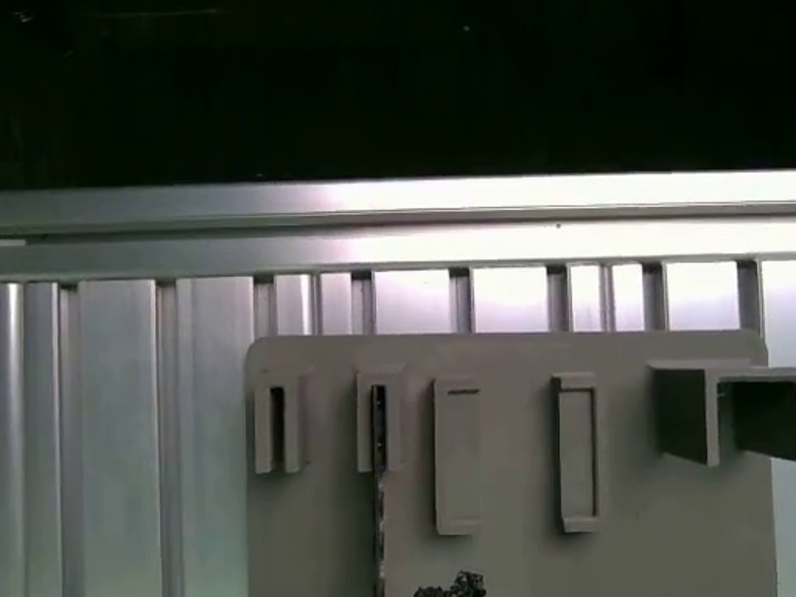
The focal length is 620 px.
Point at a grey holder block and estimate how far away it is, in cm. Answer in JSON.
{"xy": [762, 425], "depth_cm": 22.8}
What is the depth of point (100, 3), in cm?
95.9
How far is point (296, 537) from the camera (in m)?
0.240
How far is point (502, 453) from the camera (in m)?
0.241
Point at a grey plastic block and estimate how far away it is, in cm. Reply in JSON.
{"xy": [457, 428], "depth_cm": 23.3}
